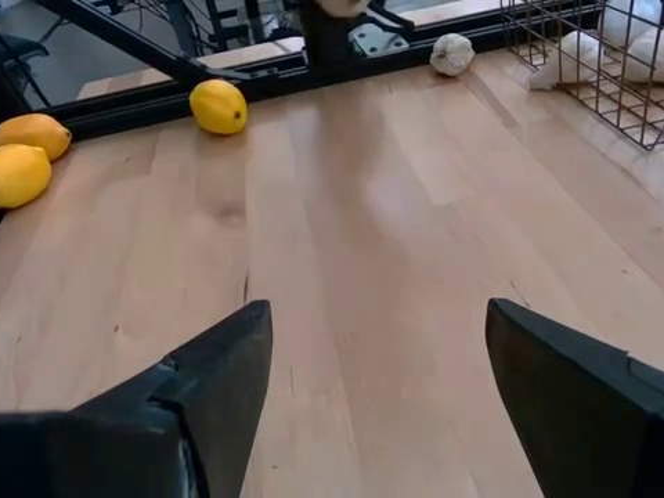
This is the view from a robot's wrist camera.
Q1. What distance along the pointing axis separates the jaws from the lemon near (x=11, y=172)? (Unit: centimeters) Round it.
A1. 30 centimeters

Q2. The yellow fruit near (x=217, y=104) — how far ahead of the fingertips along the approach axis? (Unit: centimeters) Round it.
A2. 36 centimeters

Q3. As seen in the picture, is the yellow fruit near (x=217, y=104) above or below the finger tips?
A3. above

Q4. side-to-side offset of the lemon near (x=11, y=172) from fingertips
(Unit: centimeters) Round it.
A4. left: 30 centimeters

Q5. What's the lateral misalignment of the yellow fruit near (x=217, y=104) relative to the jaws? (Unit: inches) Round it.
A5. left: 5 inches

